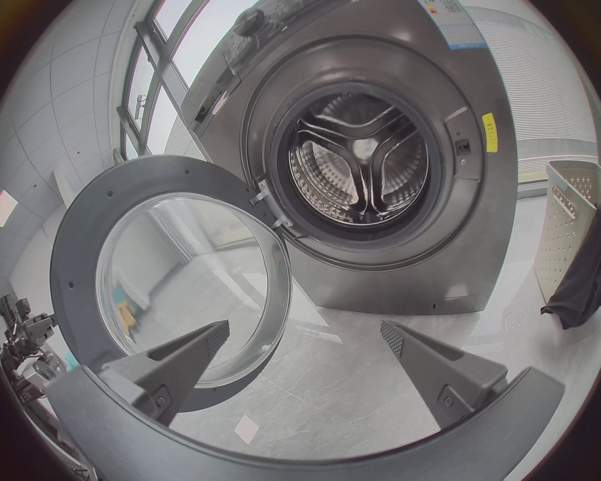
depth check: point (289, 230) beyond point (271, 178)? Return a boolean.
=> true
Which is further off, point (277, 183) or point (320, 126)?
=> point (320, 126)
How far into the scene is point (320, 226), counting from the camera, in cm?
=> approx. 39.1 centimetres
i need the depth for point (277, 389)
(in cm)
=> approx. 42.6 centimetres
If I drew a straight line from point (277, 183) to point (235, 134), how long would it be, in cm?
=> approx. 13.8 centimetres
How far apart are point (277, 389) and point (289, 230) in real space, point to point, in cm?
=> approx. 53.1 centimetres
